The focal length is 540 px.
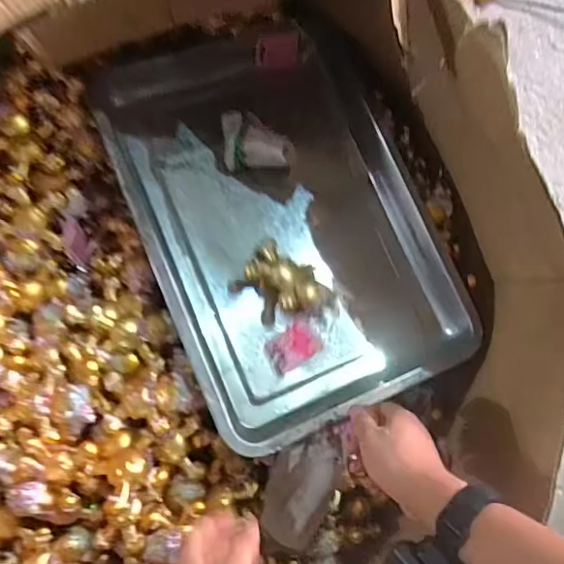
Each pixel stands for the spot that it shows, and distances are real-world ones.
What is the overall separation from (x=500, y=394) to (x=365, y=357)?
158mm

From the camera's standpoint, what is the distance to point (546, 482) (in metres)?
0.47

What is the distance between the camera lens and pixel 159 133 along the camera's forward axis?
69.3 cm

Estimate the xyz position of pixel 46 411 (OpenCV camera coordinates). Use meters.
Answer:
(-0.261, 0.143, 0.602)

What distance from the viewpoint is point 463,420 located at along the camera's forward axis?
2.245 feet

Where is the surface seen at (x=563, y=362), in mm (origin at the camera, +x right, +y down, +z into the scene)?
(266, 76, 513)

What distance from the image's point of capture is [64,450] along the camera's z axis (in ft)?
2.00

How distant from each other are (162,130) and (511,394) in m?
0.52

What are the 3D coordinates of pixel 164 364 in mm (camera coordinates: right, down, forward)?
(-137, 96, 632)

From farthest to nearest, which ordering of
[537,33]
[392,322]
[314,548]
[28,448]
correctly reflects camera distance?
[537,33], [392,322], [314,548], [28,448]

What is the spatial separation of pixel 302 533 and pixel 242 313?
270mm

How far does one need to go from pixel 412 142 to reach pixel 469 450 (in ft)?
1.42

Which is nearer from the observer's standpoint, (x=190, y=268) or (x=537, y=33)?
(x=190, y=268)

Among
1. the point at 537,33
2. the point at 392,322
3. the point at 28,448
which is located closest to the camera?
the point at 28,448

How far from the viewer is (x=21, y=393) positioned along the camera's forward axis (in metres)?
0.62

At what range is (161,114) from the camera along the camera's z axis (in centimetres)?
68.9

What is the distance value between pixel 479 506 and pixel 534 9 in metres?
1.18

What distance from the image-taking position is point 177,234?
0.66m

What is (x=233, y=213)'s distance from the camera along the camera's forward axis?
69.0cm

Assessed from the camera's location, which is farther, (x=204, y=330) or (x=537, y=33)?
(x=537, y=33)

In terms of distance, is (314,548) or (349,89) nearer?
(314,548)

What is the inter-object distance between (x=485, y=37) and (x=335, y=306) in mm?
334

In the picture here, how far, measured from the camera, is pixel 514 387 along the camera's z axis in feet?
1.94
